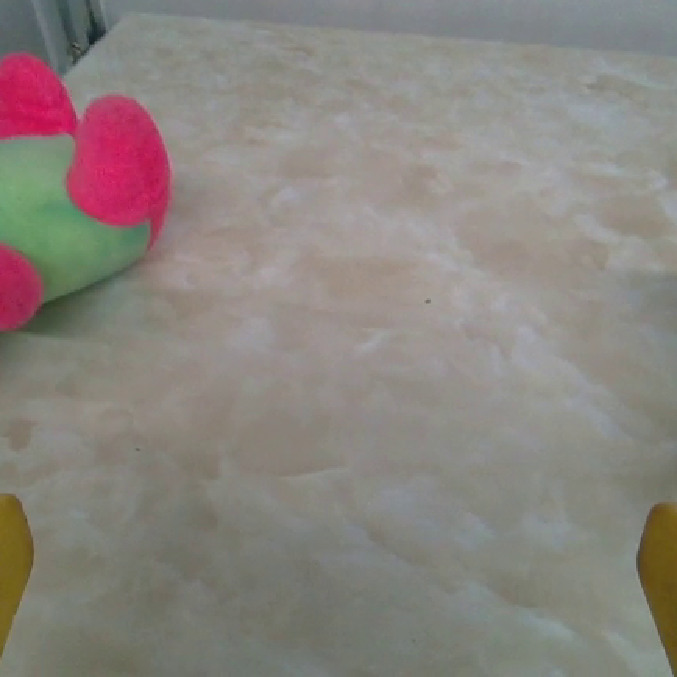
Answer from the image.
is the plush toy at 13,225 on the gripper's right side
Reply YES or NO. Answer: NO
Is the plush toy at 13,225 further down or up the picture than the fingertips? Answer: Up.
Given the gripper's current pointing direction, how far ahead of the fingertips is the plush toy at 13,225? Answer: Approximately 13 centimeters.
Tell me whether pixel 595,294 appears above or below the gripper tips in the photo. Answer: Above.
